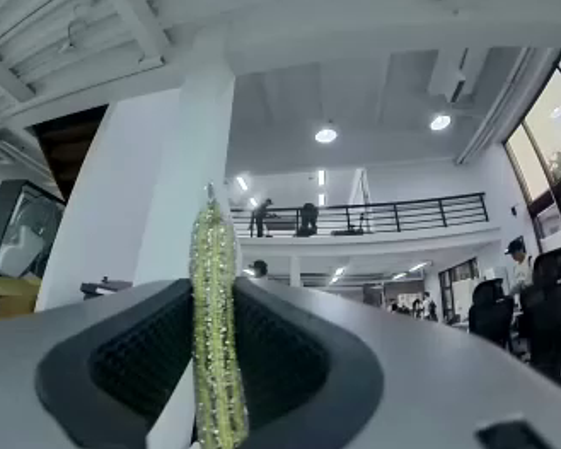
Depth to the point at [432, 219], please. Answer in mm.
About 5985 mm.
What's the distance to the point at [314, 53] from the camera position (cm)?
Around 129.3 cm.
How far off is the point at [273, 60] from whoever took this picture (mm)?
I'd estimate 1324 mm.
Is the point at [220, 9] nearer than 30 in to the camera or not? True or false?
False.
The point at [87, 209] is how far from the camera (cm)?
Roughly 130.9 cm.
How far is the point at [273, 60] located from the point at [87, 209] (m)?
Around 1.472 m, point to point.
